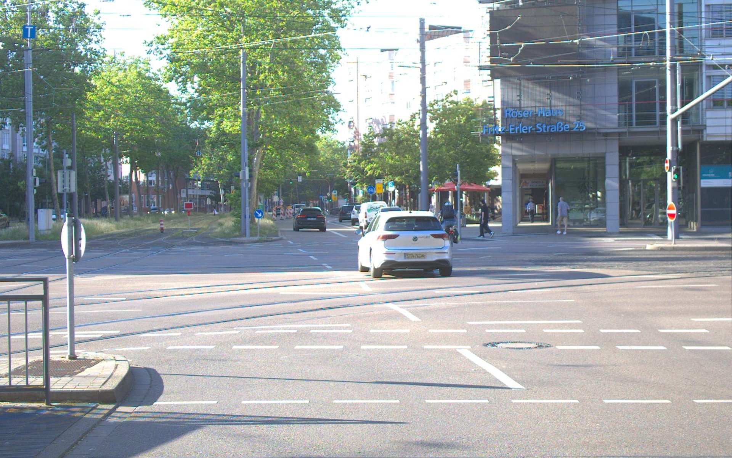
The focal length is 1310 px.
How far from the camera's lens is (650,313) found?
18.3 metres

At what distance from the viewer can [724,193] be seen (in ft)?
205

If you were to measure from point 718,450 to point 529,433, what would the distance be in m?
1.25

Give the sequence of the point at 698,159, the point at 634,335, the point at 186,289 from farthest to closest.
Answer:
the point at 698,159, the point at 186,289, the point at 634,335

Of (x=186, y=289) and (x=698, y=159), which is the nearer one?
(x=186, y=289)

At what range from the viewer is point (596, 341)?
588 inches

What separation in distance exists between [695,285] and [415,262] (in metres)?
6.12

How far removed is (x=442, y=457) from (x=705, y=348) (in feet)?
22.8

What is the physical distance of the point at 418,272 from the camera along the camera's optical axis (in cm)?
3032

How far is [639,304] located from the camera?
19.7 m

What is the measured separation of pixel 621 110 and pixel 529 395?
53509 millimetres

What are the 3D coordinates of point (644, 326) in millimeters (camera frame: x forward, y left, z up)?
(16672, -3581, -1298)

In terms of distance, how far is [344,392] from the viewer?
10889 millimetres

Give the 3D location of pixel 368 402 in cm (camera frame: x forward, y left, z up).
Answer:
(1034, -4, -140)

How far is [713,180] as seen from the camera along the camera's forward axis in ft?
205

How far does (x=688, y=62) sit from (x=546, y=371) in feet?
172

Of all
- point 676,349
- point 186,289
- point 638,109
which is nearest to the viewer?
point 676,349

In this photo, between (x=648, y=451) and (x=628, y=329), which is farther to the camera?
(x=628, y=329)

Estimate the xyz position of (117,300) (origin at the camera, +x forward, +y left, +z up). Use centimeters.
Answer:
(2206, 415, -128)

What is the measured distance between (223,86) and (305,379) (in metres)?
55.8

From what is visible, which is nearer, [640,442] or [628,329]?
[640,442]

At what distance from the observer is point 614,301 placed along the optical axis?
2045 centimetres

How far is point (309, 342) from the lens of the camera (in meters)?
14.9
